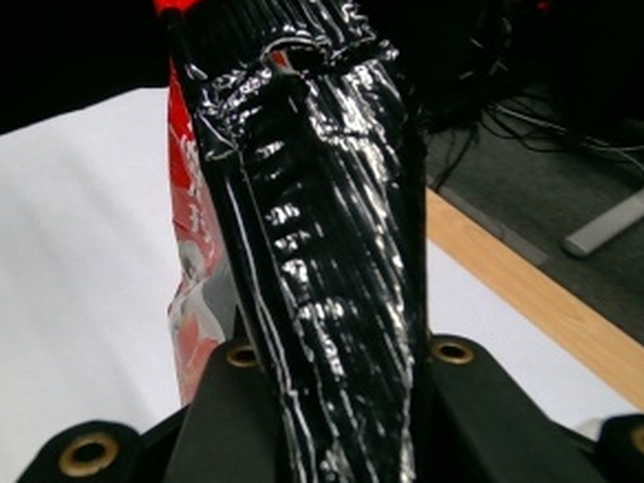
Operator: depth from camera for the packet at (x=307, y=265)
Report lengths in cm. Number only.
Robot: 6.7
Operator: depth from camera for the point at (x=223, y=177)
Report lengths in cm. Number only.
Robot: 7.1
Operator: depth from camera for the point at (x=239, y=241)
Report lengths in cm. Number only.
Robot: 6.9
